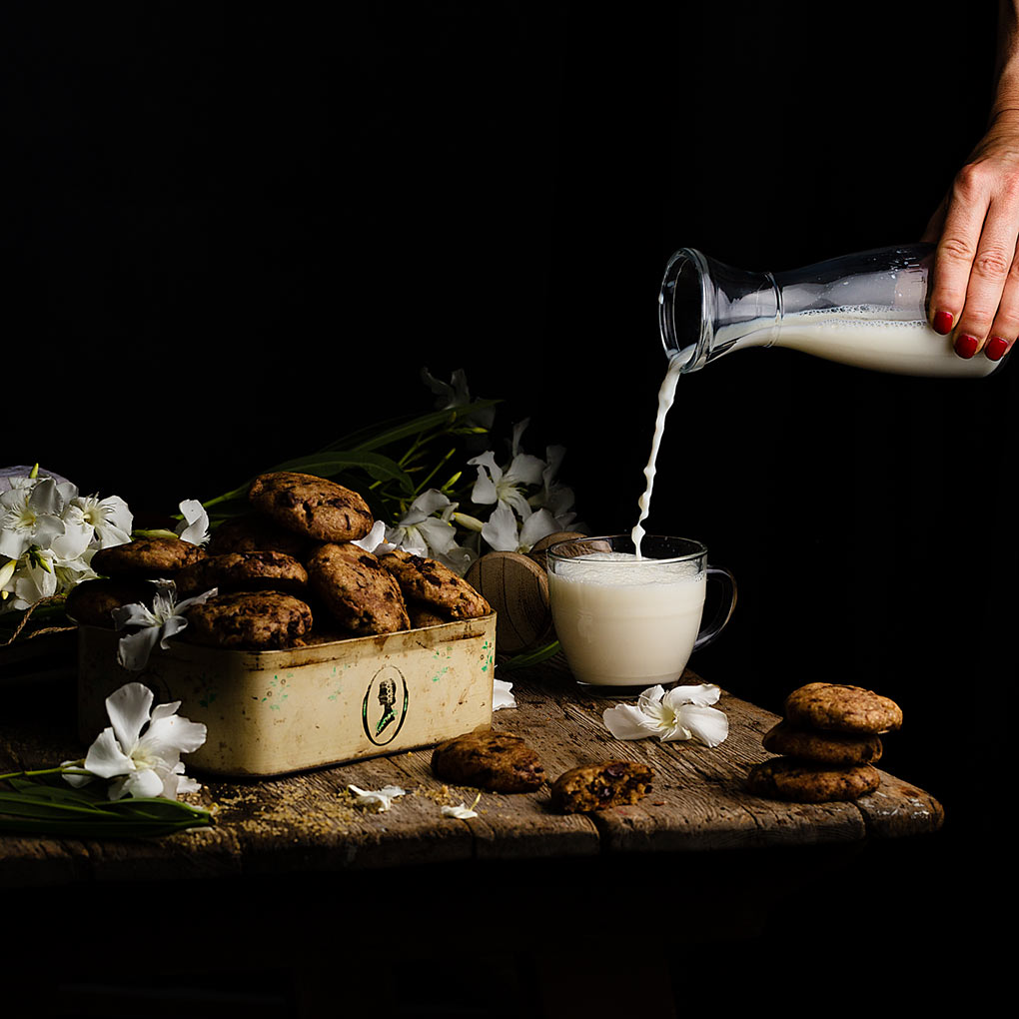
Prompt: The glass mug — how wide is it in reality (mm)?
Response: around 109 millimeters

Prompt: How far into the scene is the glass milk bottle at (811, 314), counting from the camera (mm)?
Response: around 1116 millimeters

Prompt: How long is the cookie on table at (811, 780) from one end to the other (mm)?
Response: around 65 millimeters

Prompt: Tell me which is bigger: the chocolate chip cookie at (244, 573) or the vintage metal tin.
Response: the vintage metal tin

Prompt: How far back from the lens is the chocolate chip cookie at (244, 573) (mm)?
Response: around 1018 millimeters

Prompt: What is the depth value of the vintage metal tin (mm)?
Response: around 1001 millimeters

